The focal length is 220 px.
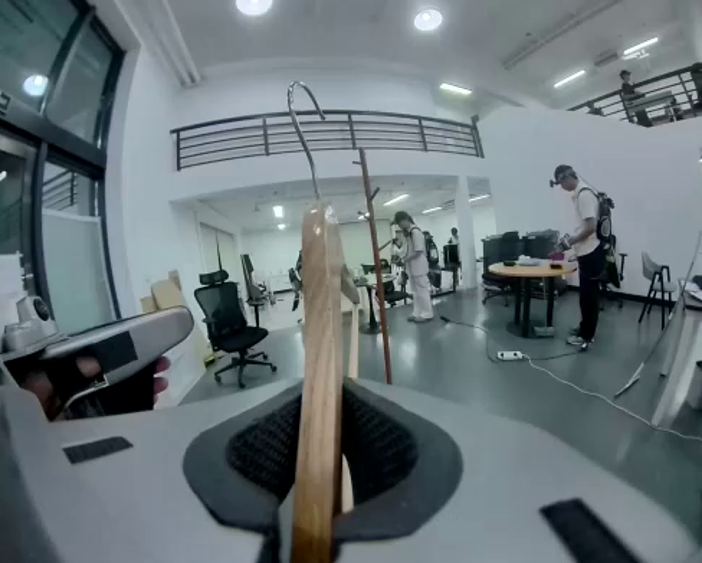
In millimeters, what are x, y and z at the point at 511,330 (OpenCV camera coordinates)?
(2084, 646, 2506)

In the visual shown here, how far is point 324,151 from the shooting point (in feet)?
11.489

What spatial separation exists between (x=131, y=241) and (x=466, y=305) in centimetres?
514.7

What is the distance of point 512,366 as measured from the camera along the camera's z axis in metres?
1.815

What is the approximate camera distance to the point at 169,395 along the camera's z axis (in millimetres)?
1647

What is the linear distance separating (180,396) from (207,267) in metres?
3.777

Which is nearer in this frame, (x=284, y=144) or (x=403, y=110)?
(x=284, y=144)

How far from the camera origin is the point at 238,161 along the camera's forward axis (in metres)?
3.111

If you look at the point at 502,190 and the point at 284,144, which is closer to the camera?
the point at 284,144

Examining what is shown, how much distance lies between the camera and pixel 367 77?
3.778 metres

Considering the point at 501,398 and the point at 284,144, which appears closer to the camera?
the point at 501,398

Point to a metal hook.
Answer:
(298, 128)

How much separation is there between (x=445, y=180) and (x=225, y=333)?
5354 millimetres

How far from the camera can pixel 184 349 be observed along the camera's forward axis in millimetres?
2070

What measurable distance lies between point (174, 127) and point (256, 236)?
478.0cm

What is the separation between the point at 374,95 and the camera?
12.647 ft

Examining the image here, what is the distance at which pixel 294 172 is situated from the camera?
11.148ft

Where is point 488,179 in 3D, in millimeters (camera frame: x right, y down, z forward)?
(3491, -2492, 4715)
